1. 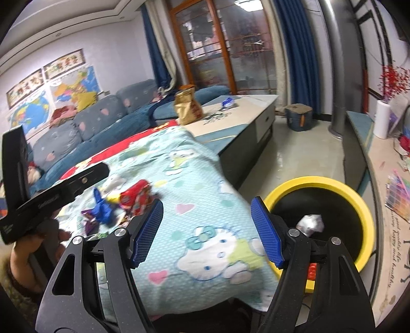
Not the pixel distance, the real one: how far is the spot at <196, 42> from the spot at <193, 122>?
2.06 meters
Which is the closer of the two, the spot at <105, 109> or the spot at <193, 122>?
the spot at <193, 122>
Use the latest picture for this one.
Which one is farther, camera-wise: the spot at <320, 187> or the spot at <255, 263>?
the spot at <320, 187>
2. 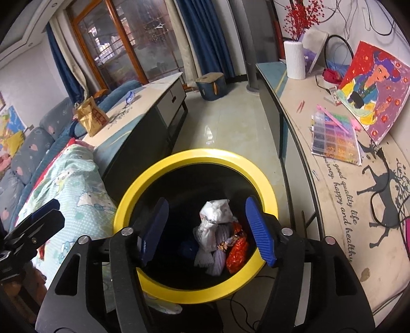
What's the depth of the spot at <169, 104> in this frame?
1.15 meters
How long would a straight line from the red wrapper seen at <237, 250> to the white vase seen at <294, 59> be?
0.79 meters
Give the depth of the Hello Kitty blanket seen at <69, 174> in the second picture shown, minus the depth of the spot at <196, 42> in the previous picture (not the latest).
-1.86 meters
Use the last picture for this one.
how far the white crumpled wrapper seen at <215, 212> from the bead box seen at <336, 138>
0.34 meters
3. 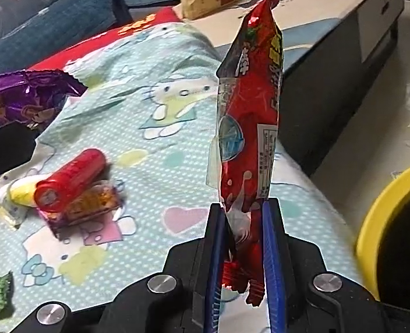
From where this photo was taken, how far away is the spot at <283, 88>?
0.70 meters
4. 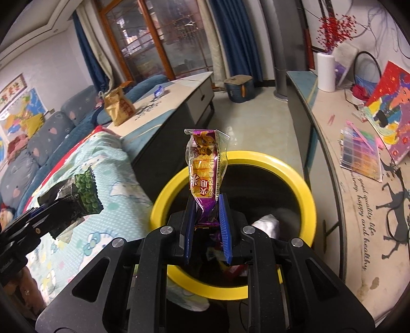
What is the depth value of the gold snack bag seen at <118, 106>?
0.93 meters
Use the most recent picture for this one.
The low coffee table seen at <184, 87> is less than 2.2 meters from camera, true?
yep
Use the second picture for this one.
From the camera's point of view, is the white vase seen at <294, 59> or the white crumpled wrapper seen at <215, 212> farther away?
the white vase
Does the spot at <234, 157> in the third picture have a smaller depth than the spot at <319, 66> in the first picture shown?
yep
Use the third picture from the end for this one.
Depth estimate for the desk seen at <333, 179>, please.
0.25 meters
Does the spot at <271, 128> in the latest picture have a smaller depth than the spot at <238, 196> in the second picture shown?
nope
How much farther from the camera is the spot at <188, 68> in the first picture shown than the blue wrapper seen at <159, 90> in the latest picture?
1.36 meters
